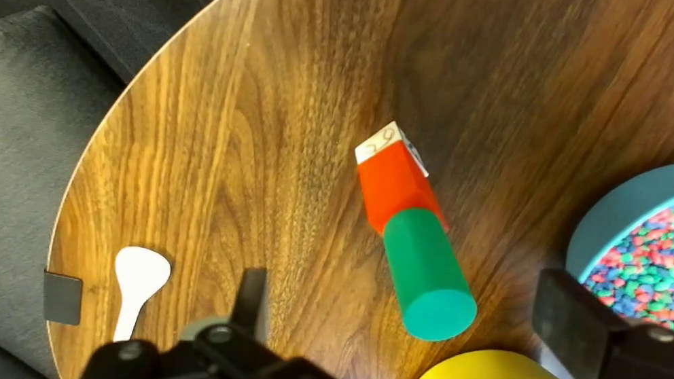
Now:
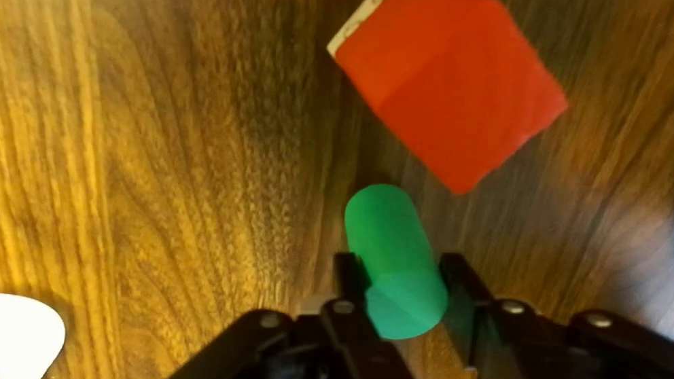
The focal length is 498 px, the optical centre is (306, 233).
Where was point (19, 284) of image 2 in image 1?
[148, 243]
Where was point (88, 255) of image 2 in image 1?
[193, 233]
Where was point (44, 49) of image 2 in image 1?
[202, 125]
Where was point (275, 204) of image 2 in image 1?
[308, 224]
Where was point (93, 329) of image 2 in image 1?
[183, 276]
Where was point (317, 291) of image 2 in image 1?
[322, 277]
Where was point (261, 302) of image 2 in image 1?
[287, 278]
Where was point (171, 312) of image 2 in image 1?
[232, 274]
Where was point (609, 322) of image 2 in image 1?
on the gripper
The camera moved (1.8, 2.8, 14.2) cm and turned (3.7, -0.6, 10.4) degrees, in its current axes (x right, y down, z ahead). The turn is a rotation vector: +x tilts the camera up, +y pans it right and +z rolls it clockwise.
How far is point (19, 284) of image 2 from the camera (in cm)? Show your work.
In image 1: (148, 243)
Lens distortion: small
Without the rotation = (148, 243) rotated by (-3.7, 0.6, -10.4) degrees = (160, 303)
Disparity in x = 160 - 19 = 141 px
Pixels from centre = 160 - 306 = -146 px
Depth = (focal length · move right - pixels from centre · move ahead) / disparity = (498 · 1.8 - (-146) · 14.2) / 141 = (896.4 - (-2073.2)) / 141 = 2969.6 / 141 = 21.1 cm
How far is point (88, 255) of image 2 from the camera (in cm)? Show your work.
In image 1: (193, 233)
Lens distortion: small
Without the rotation = (193, 233) rotated by (-3.7, 0.6, -10.4) degrees = (203, 285)
Disparity in x = 203 - 88 = 115 px
Pixels from centre = 203 - 306 = -103 px
Depth = (focal length · move right - pixels from centre · move ahead) / disparity = (498 · 1.8 - (-103) · 14.2) / 115 = (896.4 - (-1462.6)) / 115 = 2359 / 115 = 20.5 cm
